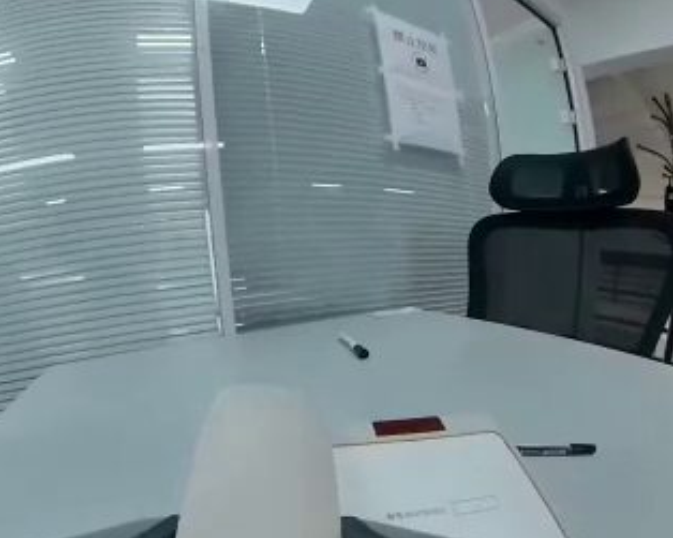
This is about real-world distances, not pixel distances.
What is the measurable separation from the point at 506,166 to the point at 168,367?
873 mm

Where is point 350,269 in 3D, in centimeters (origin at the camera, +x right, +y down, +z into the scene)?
(3.8, -0.1, 91.1)

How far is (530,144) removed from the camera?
146.0 centimetres

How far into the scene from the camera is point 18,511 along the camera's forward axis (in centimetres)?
12.0

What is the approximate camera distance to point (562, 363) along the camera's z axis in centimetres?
45.2

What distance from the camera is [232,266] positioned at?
0.74 meters

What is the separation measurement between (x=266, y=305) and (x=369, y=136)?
1.828ft

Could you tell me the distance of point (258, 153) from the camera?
2.575 feet

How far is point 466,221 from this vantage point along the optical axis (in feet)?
3.82

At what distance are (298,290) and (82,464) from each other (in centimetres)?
65.8

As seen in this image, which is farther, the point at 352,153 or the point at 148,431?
the point at 352,153

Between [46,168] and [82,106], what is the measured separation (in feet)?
0.53

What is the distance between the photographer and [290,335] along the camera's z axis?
67.3 centimetres

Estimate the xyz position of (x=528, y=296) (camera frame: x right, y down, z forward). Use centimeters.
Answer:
(45.3, 4.5, 75.1)

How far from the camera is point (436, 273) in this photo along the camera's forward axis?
1085 mm

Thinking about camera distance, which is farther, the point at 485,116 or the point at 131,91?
the point at 485,116

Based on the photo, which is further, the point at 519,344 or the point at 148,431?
the point at 519,344

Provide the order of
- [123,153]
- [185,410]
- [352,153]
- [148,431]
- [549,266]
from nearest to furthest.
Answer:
[148,431] → [185,410] → [123,153] → [549,266] → [352,153]

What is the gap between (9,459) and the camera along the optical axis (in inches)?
7.06

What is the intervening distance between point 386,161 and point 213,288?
60.8cm

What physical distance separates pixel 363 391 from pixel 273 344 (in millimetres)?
287

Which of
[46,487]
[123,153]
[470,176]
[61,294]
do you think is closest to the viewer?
[46,487]

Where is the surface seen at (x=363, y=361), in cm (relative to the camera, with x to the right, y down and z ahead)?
(4.3, 13.7, 48.6)
